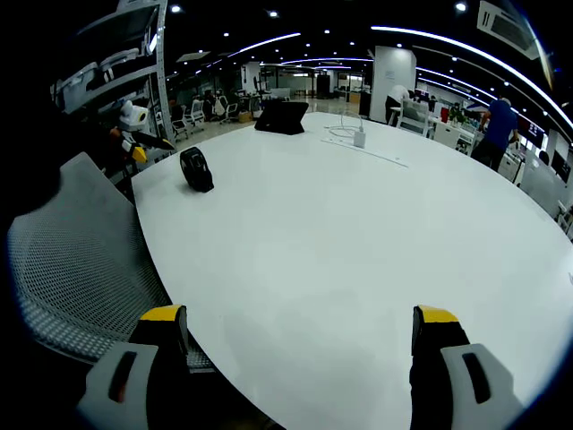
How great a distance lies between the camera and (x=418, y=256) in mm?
228

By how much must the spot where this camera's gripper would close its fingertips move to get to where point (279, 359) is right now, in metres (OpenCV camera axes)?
(-0.018, 0.069, 0.017)

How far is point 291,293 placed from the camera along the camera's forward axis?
19.9cm

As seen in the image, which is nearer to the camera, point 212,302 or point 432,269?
point 212,302

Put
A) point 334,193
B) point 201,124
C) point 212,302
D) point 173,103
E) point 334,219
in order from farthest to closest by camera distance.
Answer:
point 201,124, point 173,103, point 334,193, point 334,219, point 212,302

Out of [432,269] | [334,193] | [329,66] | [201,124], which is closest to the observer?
[432,269]

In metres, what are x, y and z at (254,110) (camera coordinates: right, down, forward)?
(-1.082, -2.961, 4.451)

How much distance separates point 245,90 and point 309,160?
19.017ft

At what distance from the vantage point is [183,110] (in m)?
3.523

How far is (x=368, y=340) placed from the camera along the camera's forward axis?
0.497 ft

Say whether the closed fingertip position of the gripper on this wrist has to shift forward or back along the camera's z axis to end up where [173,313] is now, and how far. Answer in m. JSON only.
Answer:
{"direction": "back", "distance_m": 0.042}

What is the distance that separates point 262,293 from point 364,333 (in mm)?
119

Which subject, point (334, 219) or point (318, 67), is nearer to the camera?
point (334, 219)

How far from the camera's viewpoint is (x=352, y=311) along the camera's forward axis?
179mm

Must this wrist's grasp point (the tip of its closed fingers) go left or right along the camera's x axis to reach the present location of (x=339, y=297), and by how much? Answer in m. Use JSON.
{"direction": "right", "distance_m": 0.045}

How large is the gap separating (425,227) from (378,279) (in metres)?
0.152

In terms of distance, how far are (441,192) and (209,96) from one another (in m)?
5.733

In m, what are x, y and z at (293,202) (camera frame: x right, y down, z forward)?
(-0.003, -0.032, 0.331)

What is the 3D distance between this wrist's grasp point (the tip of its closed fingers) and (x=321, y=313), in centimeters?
6.9

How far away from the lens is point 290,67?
500.5cm

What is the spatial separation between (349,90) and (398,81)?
1836mm

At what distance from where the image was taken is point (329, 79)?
16.484 feet

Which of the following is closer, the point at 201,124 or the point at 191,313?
the point at 191,313

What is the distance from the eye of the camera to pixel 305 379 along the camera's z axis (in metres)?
0.126

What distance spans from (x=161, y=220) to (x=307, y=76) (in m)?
6.849

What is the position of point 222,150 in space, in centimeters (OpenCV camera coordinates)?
(-24.5, -23.8, 58.1)

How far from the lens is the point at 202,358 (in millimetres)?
136
